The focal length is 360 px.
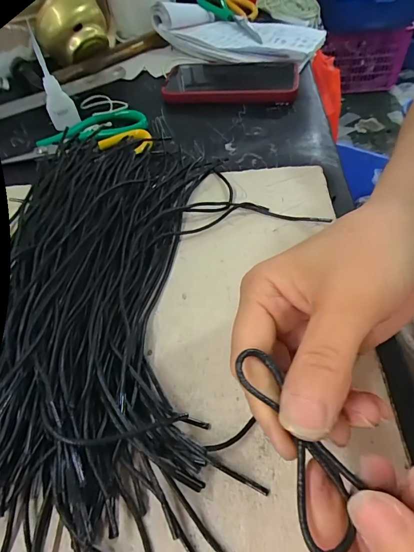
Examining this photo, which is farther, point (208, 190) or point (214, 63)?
point (214, 63)

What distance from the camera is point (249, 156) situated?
1.205 ft

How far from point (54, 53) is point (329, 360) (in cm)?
57.5

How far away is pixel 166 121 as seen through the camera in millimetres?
430

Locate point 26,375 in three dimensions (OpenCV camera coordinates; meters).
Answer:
(-0.098, 0.054, 0.194)

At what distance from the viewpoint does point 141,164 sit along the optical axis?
1.048 feet

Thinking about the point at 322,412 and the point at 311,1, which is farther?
the point at 311,1

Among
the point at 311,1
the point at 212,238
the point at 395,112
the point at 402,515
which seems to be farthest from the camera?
the point at 395,112

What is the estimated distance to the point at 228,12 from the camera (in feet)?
1.899

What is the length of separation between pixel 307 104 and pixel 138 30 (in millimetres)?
417

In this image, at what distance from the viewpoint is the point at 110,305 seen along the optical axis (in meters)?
0.224

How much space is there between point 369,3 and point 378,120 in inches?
19.47

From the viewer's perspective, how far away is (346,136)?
169.5cm

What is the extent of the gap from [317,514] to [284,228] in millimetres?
195

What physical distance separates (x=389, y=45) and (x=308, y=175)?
2134 mm

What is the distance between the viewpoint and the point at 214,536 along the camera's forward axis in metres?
0.165

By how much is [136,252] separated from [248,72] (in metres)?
0.365

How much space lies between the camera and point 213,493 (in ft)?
0.574

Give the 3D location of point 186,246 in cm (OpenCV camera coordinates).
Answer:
(-1.5, -2.2, 26.9)

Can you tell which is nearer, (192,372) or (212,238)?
(192,372)

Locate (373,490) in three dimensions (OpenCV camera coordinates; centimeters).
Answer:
(5.7, 7.3, 12.2)

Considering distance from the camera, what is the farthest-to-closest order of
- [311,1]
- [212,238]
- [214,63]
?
[311,1], [214,63], [212,238]

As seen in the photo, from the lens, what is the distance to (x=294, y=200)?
0.292 metres
